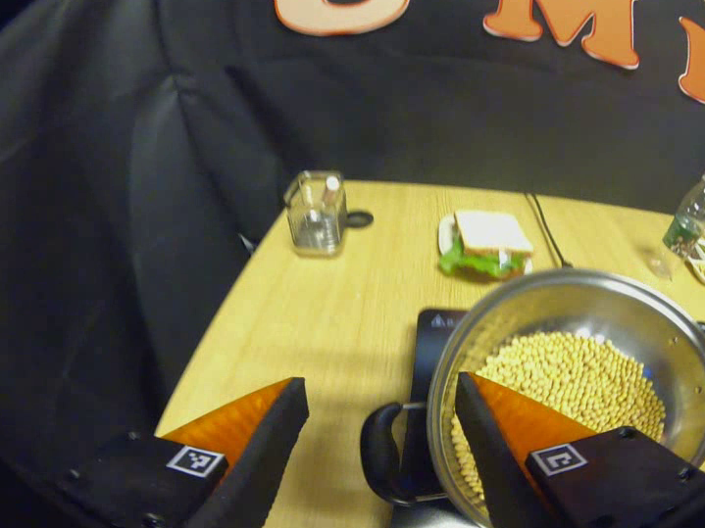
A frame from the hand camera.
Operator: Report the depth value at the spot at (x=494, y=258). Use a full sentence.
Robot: The estimated depth of the spot at (x=494, y=258) from the camera is 15.9 inches.
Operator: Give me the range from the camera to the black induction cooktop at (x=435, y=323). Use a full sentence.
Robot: The depth at the black induction cooktop at (x=435, y=323) is 12.0 inches.
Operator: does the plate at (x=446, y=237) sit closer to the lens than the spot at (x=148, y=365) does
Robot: yes
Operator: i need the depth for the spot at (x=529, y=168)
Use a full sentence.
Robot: The z-distance from the camera to the spot at (x=529, y=168) is 22.3 inches.
